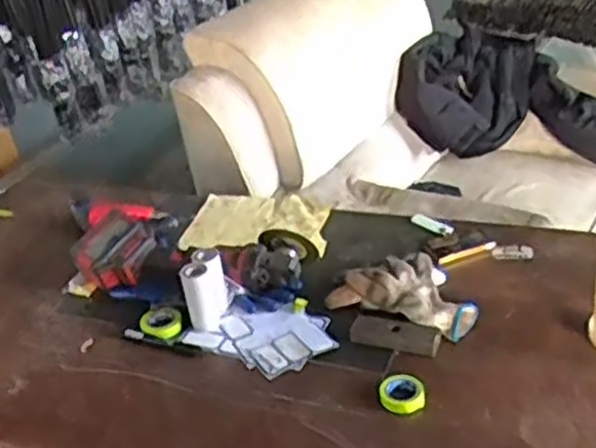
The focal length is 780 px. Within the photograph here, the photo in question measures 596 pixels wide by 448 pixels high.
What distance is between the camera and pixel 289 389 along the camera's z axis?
1.063 meters

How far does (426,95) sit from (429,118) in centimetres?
9.8

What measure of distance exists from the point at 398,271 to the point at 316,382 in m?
0.246

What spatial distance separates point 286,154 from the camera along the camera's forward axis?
2.076 m

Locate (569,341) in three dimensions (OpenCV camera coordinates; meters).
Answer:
(0.374, 0.162, 1.088)

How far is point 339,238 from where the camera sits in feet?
4.492

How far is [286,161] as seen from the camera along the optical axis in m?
2.063

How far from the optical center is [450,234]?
52.35 inches

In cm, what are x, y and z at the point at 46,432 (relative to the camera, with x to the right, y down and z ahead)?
(-35.0, 28.9, 107.1)

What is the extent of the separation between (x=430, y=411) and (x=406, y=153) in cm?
149.6

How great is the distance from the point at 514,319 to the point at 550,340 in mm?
59

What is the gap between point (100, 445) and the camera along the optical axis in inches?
40.92

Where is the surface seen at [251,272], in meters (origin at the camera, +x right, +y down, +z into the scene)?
(-0.074, 0.078, 1.245)

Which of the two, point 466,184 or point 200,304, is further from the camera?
point 466,184

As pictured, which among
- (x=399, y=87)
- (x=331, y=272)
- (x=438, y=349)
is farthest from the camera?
(x=399, y=87)

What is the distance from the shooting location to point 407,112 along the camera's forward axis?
2.409 meters

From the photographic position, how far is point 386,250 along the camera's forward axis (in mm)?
1358

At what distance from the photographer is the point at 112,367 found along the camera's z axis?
3.790 feet

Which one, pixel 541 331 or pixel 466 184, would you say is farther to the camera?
pixel 466 184

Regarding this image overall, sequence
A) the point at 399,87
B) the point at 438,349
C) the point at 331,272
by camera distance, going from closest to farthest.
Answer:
the point at 438,349 → the point at 331,272 → the point at 399,87

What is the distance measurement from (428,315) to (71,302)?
616mm

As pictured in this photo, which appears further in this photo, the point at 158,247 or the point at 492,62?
the point at 492,62

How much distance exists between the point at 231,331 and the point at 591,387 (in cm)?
51.6
